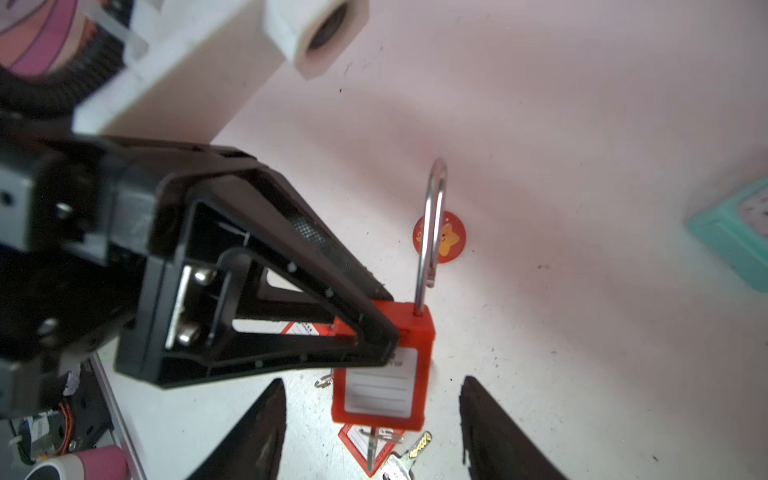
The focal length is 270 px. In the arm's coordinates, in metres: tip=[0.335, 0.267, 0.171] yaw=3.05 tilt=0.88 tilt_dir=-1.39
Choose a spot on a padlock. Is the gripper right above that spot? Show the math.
Padlock: at (380, 397)
Going straight down, the gripper lands at: (375, 387)
Offset right in the picture ≈ 0.000 m
Offset up in the picture ≈ -0.003 m
Picture right, in the arm's axes = (cos(yaw), sin(yaw)) = (cos(3.05), sin(3.05)) = (-0.996, 0.091)
Picture up, in the arm's axes = (-sin(yaw), cos(yaw)) = (-0.091, -0.996)
Move = offset right × picture right + offset up × picture up = 0.000 × (-0.996, 0.091) + (-0.003) × (-0.091, -0.996) = (0.000, 0.003) m
Goal = tip + move = (0.335, 0.267) + (0.000, 0.003) = (0.335, 0.270) m
Distance to move = √(0.000² + 0.003²) = 0.003 m
Lined up (within 0.02 m)? 0.003 < 0.02, so yes
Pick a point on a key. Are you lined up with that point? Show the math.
Key: at (401, 465)
Going straight down, the gripper lands at: (375, 387)
Offset right in the picture ≈ -0.022 m, ignoring height (the point only appears right of the landing spot because of the viewpoint)
Offset up in the picture ≈ -0.069 m
Picture right, in the arm's axes = (cos(yaw), sin(yaw)) = (cos(3.05), sin(3.05)) = (-0.996, 0.091)
Picture up, in the arm's axes = (-sin(yaw), cos(yaw)) = (-0.091, -0.996)
Move = offset right × picture right + offset up × picture up = -0.022 × (-0.996, 0.091) + (-0.069) × (-0.091, -0.996) = (0.028, 0.067) m
Goal = tip + move = (0.335, 0.267) + (0.028, 0.067) = (0.363, 0.334) m
Distance to move = √(0.028² + 0.067²) = 0.073 m
Lined up (within 0.02 m)? 0.073 ≥ 0.02, so no
